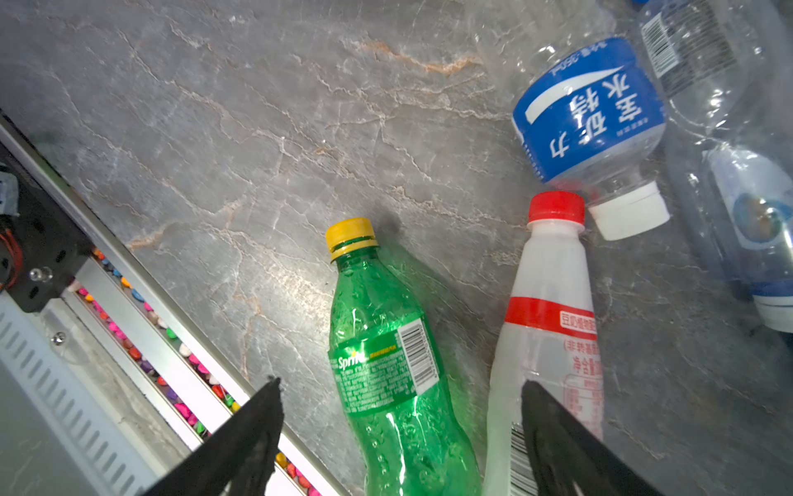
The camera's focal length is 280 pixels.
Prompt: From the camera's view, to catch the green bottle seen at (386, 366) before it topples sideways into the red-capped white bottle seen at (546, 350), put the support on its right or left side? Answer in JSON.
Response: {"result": "right"}

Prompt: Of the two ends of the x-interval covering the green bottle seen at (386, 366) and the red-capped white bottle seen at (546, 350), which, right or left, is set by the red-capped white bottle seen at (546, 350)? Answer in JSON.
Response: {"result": "right"}

